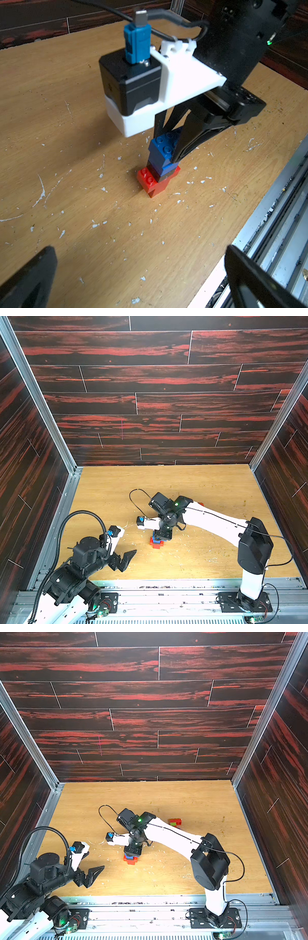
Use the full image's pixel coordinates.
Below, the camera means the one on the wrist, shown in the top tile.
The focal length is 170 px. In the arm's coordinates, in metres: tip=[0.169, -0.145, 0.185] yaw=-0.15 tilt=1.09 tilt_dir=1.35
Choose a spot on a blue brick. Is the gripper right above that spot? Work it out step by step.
Blue brick: at (163, 149)
Where the gripper would land: (120, 272)
Gap right in the image: about 0.042 m
Gap up in the image: about 0.112 m
Image right, in the arm's axes = (cos(yaw), sin(yaw)) = (cos(-0.15), sin(-0.15)) = (0.989, -0.149)
Image up, in the arm's axes = (-sin(yaw), cos(yaw)) = (0.149, 0.989)
Move = gap right * image right + gap up * image up = 0.042 * (0.989, -0.149) + 0.112 * (0.149, 0.989) = (0.058, 0.105) m
Goal = tip + move = (0.169, -0.145) + (0.058, 0.105) = (0.227, -0.040) m
Distance to move = sqrt(0.058^2 + 0.105^2) = 0.120 m
Lined up (within 0.02 m)? 0.120 >= 0.02, so no
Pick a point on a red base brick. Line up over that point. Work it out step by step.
Red base brick: at (146, 177)
Where the gripper would land: (120, 272)
Gap right in the image: about 0.032 m
Gap up in the image: about 0.110 m
Image right, in the arm's axes = (cos(yaw), sin(yaw)) = (cos(-0.15), sin(-0.15)) = (0.989, -0.149)
Image up, in the arm's axes = (-sin(yaw), cos(yaw)) = (0.149, 0.989)
Move = gap right * image right + gap up * image up = 0.032 * (0.989, -0.149) + 0.110 * (0.149, 0.989) = (0.048, 0.104) m
Goal = tip + move = (0.169, -0.145) + (0.048, 0.104) = (0.217, -0.041) m
Distance to move = sqrt(0.048^2 + 0.104^2) = 0.115 m
Lined up to begin with (within 0.02 m)? 0.115 >= 0.02, so no
